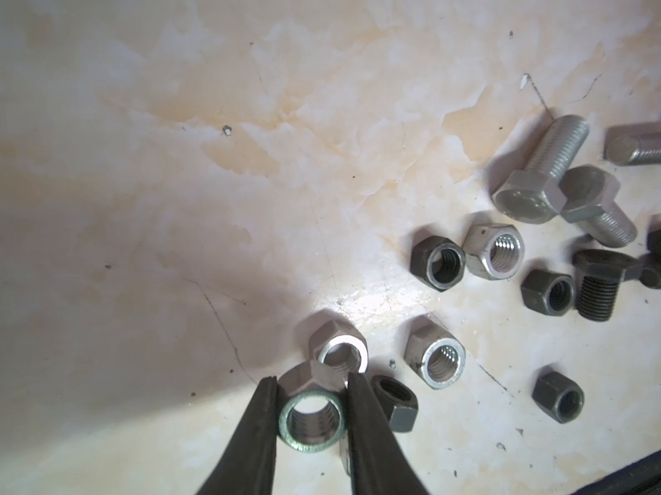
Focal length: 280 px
> Guess how far the silver hex nut at [311, 422] is from the lens. Answer in a sentence.
The depth is 10.0 cm.
> Need depth of the spot at [562, 472] from the camera. Tell me briefly.
Estimated at 19.0 cm.
> Find the distance between the spot at [628, 186] and the silver hex nut at [311, 422]. Tell me briefly.
Around 21.2 cm.
> Range to the spot at [296, 135]? Answer in a sentence.
It's roughly 11.2 cm from the lens.
> the depth at the spot at [544, 94]? Answer in a sentence.
It's roughly 14.6 cm from the lens.
> The spot at [60, 297] and the spot at [304, 434]: distance? Answer in a sentence.
They're about 10.1 cm apart.
> i need the depth for the spot at [304, 434]
Answer in a sentence.
The spot at [304, 434] sits about 9.7 cm away.
> What is the distance between the camera and the spot at [10, 201]? Answer in a sentence.
That's 8.7 cm.
